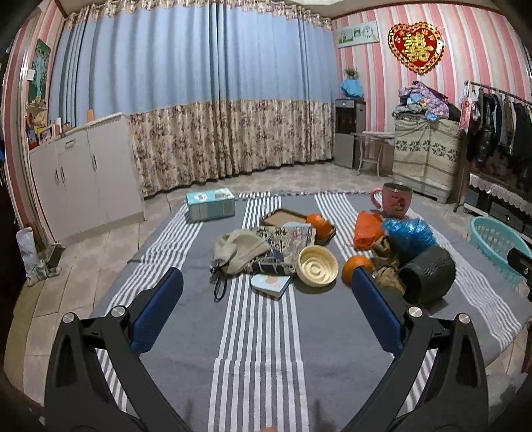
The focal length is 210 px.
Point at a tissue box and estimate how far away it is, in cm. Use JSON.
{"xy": [210, 208], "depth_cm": 44.3}
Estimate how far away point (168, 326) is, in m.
0.200
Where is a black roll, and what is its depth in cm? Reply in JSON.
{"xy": [429, 277], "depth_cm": 17.6}
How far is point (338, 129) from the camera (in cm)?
274.1
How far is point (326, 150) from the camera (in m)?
2.984
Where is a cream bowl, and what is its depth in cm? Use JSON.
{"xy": [317, 270], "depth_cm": 27.4}
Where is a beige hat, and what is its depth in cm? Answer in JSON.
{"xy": [239, 251], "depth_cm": 30.8}
